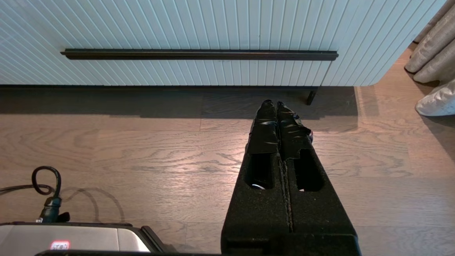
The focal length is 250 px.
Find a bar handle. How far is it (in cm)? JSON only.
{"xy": [198, 54], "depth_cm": 54.6}
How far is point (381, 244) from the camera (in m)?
0.635
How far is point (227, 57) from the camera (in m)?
0.554
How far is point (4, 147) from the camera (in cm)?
76.1
